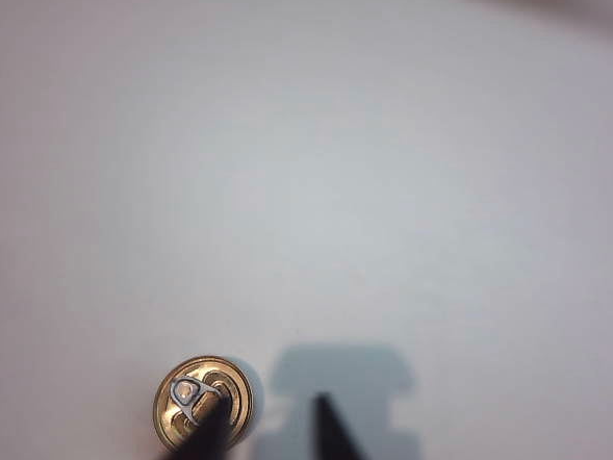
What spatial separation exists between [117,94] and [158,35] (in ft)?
0.24

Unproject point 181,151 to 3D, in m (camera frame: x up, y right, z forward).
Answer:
(0.062, -0.099, 0.378)

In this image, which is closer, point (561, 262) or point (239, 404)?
point (239, 404)

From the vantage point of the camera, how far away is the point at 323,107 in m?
0.40

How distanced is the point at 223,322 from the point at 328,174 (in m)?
0.14

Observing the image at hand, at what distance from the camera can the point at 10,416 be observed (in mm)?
294

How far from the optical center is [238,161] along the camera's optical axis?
376 mm

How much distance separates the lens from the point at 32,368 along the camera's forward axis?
1.004 feet

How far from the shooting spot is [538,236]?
35.8 centimetres

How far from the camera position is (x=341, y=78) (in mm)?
416

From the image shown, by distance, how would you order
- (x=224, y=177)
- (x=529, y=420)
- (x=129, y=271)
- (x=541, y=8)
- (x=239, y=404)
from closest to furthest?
1. (x=239, y=404)
2. (x=529, y=420)
3. (x=129, y=271)
4. (x=224, y=177)
5. (x=541, y=8)

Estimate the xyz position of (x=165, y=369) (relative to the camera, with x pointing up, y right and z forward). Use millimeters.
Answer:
(-90, -90, 308)

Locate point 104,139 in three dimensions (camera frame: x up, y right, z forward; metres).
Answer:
(0.071, -0.159, 0.379)

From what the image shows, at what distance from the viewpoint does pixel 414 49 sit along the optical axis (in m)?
0.43

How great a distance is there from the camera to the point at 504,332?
32.6 cm

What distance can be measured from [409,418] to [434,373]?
0.03 metres

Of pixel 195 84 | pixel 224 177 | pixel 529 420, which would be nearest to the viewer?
pixel 529 420

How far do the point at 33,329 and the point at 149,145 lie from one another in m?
0.15

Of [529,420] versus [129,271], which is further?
[129,271]

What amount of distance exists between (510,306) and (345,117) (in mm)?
198

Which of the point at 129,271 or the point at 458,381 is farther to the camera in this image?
the point at 129,271

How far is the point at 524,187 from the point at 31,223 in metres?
0.37

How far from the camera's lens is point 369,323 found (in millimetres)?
326
